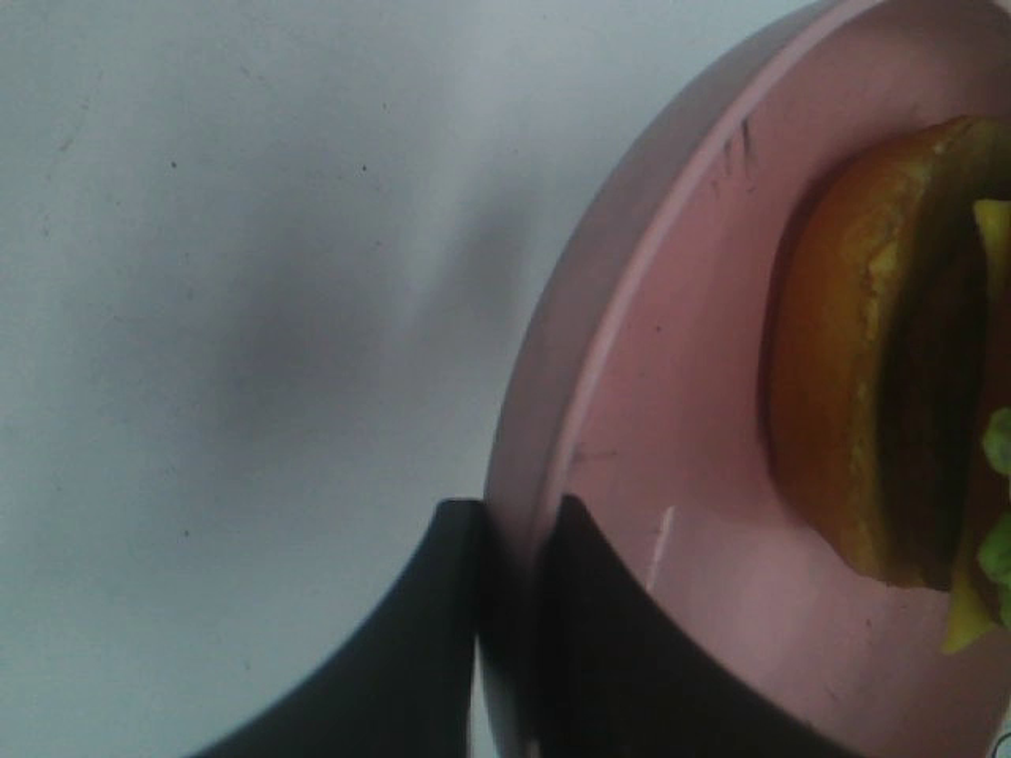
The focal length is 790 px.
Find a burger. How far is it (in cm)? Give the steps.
Location: (885, 363)
Opposite edges: (889, 139), (889, 583)
Apparent size = 583 - 139 = 444 px
Physical size ≈ 8.7 cm
Depth = focal length × physical size / apparent size = 790 × 8.7 / 444 = 15.5 cm
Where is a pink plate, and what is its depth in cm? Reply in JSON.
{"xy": [632, 397], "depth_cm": 14.5}
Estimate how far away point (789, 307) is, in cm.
16.0
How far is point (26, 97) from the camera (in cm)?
20.1
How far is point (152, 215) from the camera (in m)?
0.217
